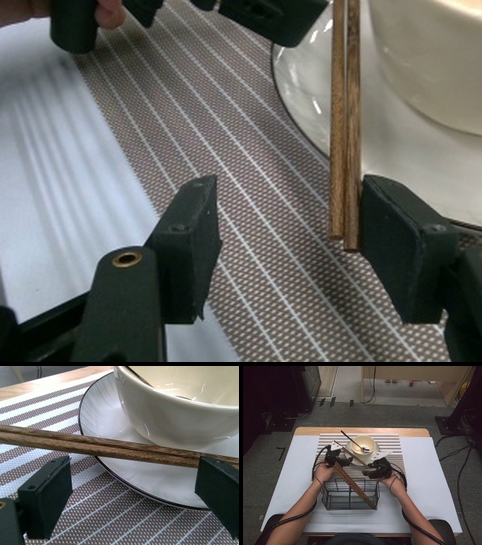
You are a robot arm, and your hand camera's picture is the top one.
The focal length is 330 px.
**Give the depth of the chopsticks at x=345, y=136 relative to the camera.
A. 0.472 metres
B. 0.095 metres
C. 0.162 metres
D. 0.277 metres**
B

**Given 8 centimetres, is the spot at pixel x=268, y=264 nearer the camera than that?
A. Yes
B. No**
B

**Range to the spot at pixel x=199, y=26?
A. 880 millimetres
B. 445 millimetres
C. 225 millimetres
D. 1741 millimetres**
C

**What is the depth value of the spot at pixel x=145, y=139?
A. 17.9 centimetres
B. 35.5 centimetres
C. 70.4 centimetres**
A

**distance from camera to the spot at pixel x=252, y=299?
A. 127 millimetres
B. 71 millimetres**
A

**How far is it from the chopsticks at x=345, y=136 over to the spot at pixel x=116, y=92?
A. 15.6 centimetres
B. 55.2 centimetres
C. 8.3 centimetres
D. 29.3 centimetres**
A

